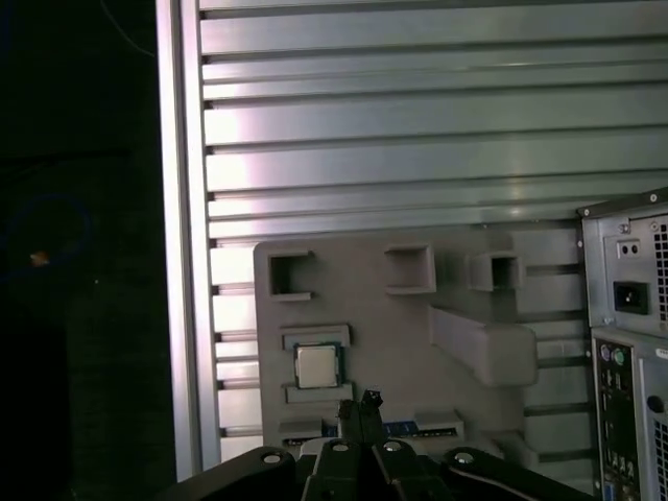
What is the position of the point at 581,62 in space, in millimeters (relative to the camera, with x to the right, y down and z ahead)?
(222, -173, 363)

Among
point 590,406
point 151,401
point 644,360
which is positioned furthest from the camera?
point 151,401

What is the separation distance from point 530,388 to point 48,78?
4.905ft

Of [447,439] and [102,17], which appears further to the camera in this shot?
[102,17]

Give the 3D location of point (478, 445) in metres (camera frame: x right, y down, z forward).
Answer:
(0.119, 0.154, 0.335)

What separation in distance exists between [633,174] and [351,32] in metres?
0.278

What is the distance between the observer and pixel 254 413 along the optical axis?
34.9cm

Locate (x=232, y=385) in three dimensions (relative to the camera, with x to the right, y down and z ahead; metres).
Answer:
(-0.085, 0.110, 0.352)

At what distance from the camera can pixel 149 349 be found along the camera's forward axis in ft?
3.954

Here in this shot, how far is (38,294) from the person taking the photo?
1207 mm

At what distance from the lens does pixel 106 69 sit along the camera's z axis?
1229 mm

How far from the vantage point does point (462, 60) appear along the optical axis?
1.187 ft

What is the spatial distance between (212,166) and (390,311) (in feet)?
0.645

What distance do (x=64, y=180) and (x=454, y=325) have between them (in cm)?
132.1

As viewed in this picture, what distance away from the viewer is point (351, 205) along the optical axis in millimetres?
357

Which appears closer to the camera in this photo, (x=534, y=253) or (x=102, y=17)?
(x=534, y=253)

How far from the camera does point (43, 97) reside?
48.32 inches

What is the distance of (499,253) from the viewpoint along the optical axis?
312mm

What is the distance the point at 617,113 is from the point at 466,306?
0.220 meters

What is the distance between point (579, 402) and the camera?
35.6cm

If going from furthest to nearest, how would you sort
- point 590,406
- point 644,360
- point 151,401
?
point 151,401
point 590,406
point 644,360

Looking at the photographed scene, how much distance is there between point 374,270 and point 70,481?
133.4 centimetres

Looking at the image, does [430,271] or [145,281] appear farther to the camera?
[145,281]
